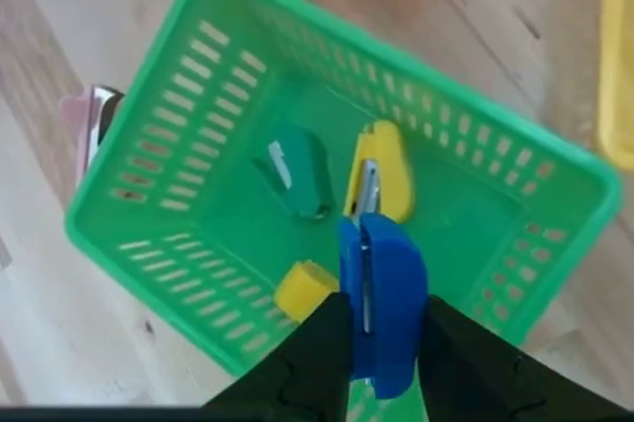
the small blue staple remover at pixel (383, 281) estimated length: 1.5 in
